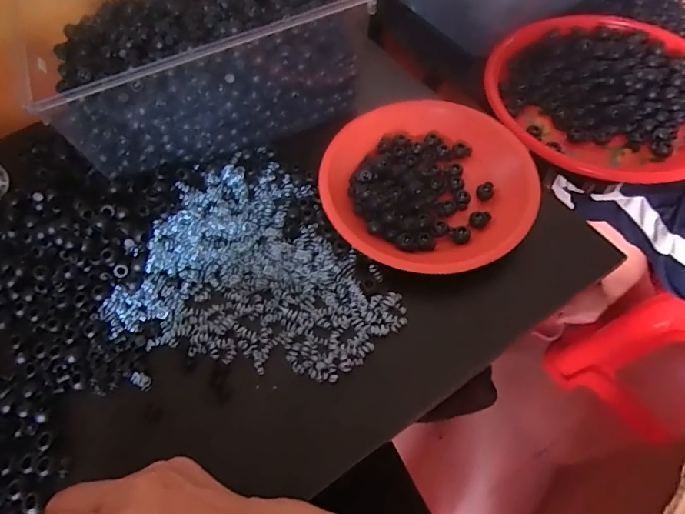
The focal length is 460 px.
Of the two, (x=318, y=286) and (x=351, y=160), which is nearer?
(x=318, y=286)

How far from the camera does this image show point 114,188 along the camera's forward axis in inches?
17.03

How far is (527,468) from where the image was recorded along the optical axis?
1.029 metres

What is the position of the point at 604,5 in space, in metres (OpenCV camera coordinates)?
(0.329, -0.318, 0.568)

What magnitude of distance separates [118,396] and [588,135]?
49.7 centimetres

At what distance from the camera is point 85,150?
0.396 m

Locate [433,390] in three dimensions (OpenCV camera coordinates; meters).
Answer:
(0.068, 0.099, 0.367)

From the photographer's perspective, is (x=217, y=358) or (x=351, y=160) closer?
(x=217, y=358)

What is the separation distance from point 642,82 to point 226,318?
0.479m

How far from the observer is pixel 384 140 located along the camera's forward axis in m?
0.475

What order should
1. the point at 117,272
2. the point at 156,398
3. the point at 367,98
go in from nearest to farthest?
the point at 156,398
the point at 117,272
the point at 367,98

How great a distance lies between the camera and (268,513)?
0.871ft

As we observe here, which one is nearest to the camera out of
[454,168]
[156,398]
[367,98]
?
[156,398]

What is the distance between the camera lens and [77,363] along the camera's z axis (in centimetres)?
37.9

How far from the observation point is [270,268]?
406 millimetres

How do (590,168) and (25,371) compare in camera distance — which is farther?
(590,168)

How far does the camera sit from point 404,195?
0.421 metres

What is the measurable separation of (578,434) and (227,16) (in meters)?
1.045

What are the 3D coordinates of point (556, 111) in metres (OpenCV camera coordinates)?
(0.224, -0.155, 0.484)

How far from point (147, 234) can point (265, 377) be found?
16.6 centimetres

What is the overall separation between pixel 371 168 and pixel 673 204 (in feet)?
1.503

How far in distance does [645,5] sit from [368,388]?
573 millimetres

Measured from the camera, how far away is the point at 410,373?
0.372m
